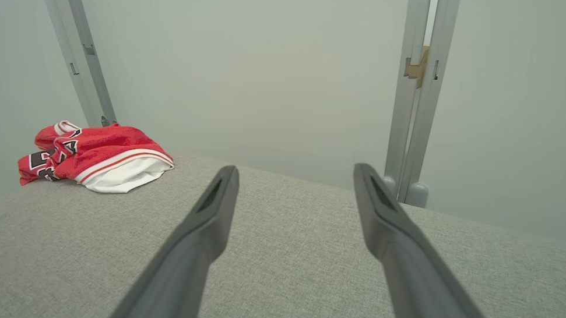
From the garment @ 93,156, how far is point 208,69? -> I'd say 0.422 metres.
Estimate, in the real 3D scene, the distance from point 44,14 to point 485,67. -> 1.087 metres or so.
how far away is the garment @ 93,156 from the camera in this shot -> It's 0.417 metres away.
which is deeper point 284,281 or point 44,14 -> My answer is point 44,14.
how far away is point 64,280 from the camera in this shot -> Roughly 0.268 metres from the viewpoint.
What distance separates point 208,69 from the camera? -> Looks like 0.758 metres.
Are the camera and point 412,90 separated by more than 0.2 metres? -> Yes.
